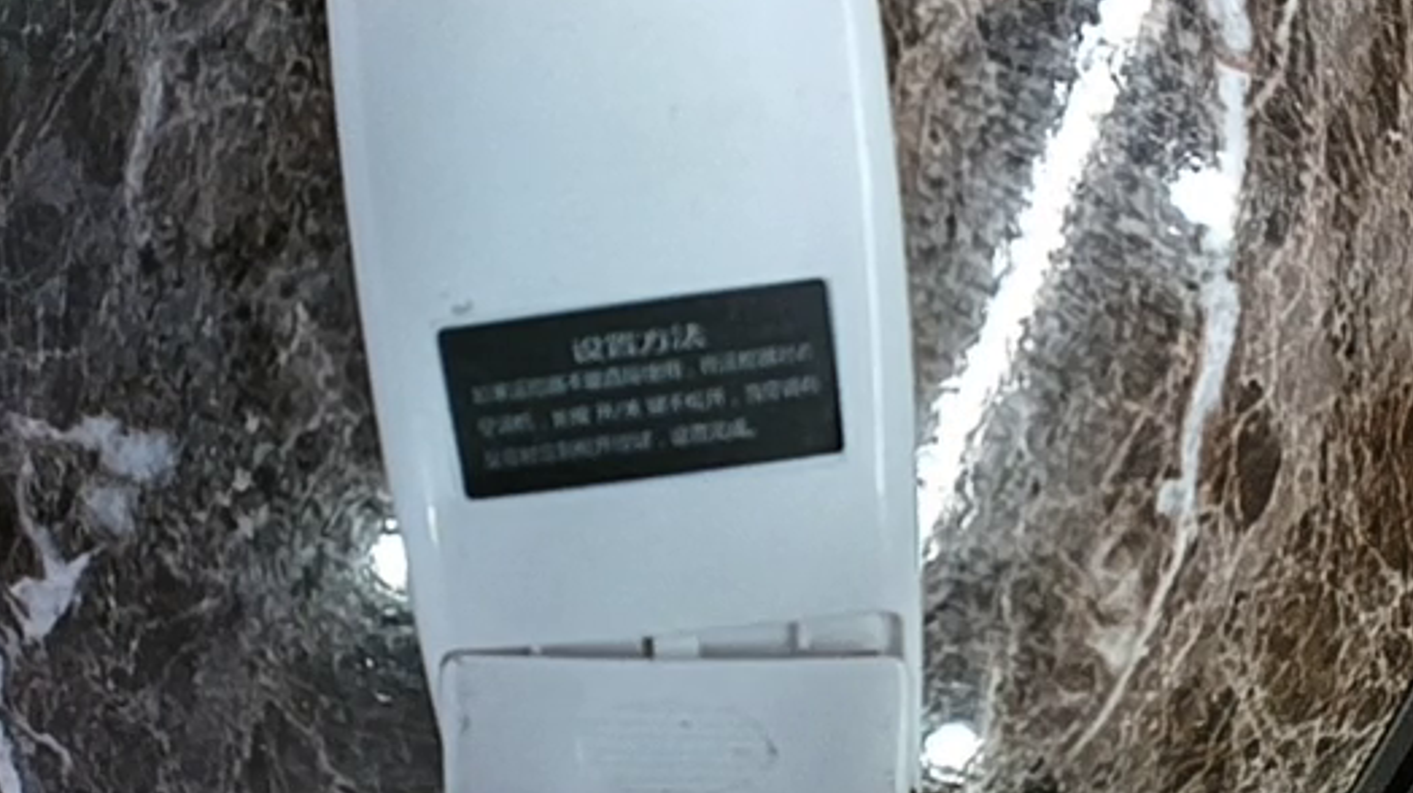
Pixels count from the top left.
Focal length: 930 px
(1) How long is the black printed label seen at column 699, row 381, measured along its longest visible side in mm?
Solution: 36 mm end to end.
(2) How much jaw opening does the black printed label seen at column 699, row 381 require in mm?
Solution: It measures about 16 mm.
(3) Where along the depth axis is the black printed label seen at column 699, row 381, counting from the camera in mm?
Solution: 86 mm.
